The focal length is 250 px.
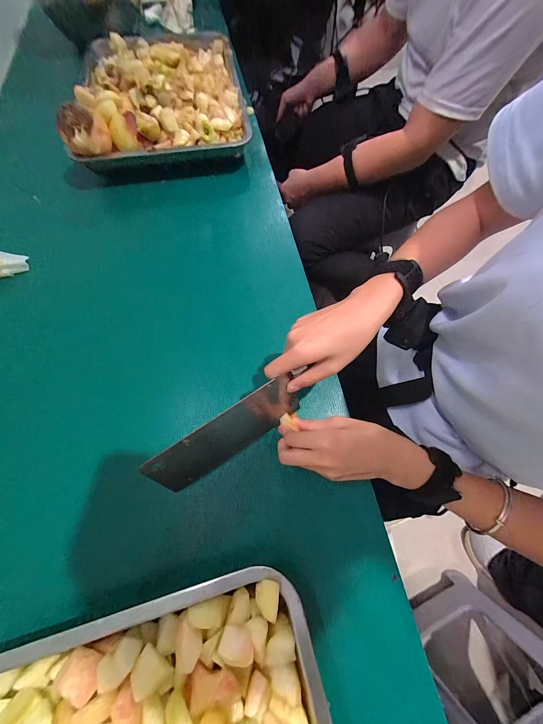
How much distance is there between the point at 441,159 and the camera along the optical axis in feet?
1.916

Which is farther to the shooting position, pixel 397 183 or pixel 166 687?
pixel 397 183

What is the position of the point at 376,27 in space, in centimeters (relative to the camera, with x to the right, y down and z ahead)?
(26.2, -83.5, 63.1)

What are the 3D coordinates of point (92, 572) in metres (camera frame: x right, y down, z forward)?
(-0.201, 0.236, 0.284)

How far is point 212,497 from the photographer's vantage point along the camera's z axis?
309 mm

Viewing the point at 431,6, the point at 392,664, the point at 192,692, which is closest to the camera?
the point at 192,692

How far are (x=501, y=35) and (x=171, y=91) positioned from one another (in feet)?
1.814

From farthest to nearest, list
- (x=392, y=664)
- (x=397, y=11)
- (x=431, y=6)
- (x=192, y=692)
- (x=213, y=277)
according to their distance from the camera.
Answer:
(x=397, y=11), (x=431, y=6), (x=213, y=277), (x=392, y=664), (x=192, y=692)

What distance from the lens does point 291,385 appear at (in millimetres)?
287

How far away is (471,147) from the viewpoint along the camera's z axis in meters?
0.586

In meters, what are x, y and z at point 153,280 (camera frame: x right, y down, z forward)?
(-0.198, -0.137, 0.427)

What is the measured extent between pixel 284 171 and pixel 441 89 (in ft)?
2.374

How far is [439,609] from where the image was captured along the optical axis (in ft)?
2.329

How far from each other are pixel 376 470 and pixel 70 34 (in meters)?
1.249

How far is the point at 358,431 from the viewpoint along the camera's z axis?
0.885ft

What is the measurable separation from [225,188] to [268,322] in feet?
1.018

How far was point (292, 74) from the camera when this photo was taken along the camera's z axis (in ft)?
2.937

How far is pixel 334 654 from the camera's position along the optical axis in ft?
0.839

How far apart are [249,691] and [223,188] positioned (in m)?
0.692

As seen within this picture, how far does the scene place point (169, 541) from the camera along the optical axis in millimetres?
297

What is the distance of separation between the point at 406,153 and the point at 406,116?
166 millimetres

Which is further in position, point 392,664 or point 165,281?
point 165,281
